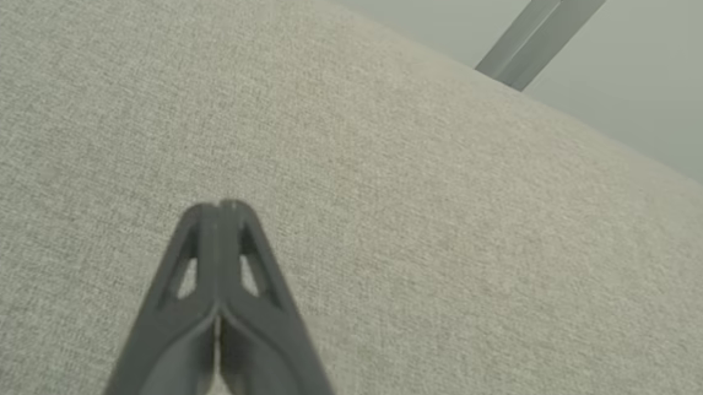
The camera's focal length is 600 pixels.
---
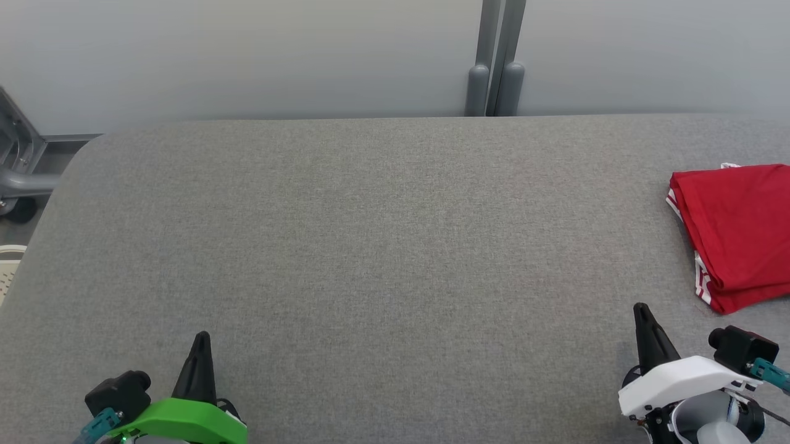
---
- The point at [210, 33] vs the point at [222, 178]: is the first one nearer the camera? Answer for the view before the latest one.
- no
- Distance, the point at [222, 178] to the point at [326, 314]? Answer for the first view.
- around 6.5 cm
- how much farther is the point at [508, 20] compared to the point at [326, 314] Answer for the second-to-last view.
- around 57.3 cm
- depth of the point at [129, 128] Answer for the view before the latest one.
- around 22.0 cm
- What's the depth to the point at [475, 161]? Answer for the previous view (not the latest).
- around 34.2 cm
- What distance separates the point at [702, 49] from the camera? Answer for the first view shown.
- around 82.4 cm
